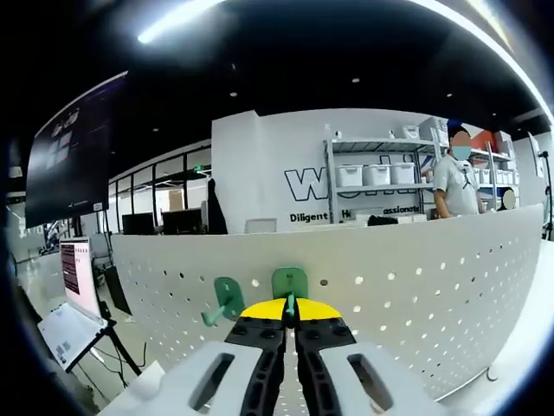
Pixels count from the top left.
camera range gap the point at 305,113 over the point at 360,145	0.43 m
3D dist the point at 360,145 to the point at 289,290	2.37 m
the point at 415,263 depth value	0.11 m
